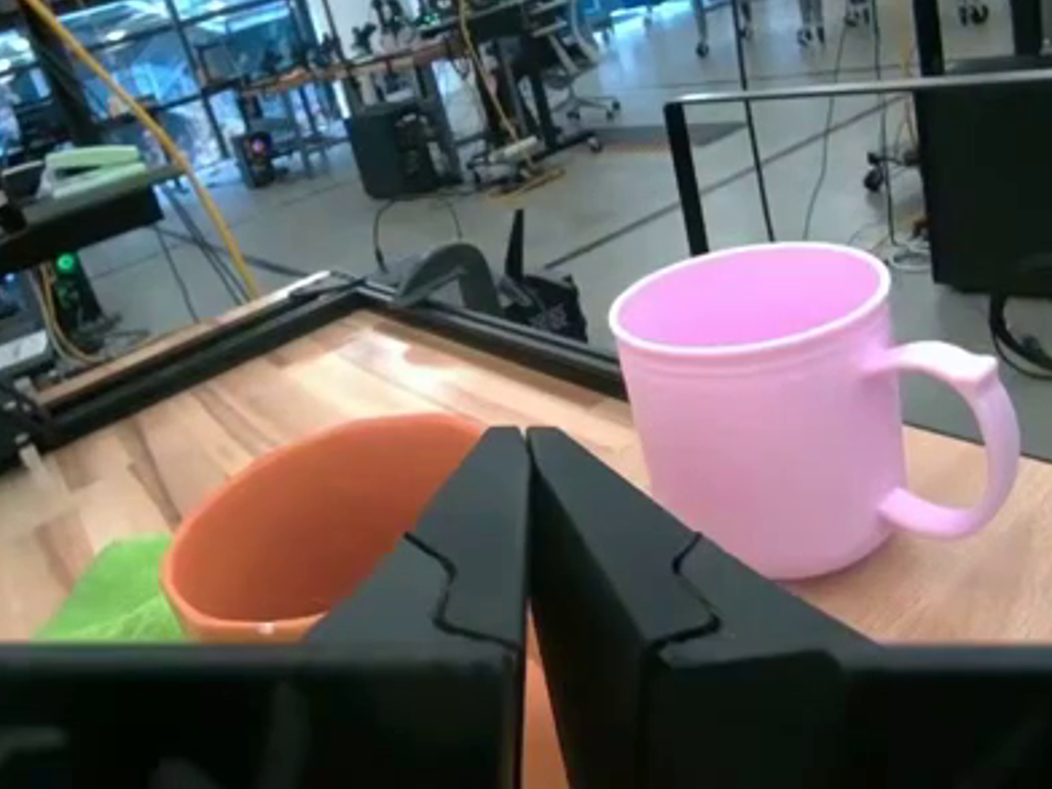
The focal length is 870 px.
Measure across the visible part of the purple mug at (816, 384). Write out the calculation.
Physical span ~ 10.5 cm
Edge pixels: (781, 243), (859, 558)
Apparent span = sqrt((859 - 781)**2 + (558 - 243)**2) = 325 px
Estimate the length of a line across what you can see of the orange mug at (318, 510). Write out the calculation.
Physical span ~ 8.2 cm
Edge pixels: (186, 629), (424, 416)
Apparent span = sqrt((424 - 186)**2 + (629 - 416)**2) = 319 px
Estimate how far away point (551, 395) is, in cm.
55.0
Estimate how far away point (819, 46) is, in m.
3.816
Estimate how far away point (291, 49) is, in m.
5.203
